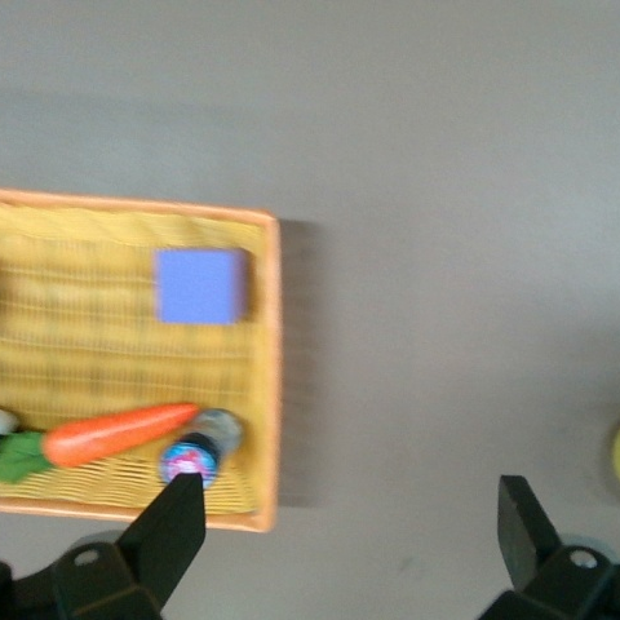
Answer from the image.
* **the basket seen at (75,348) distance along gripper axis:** 319 millimeters
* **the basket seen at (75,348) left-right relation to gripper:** left
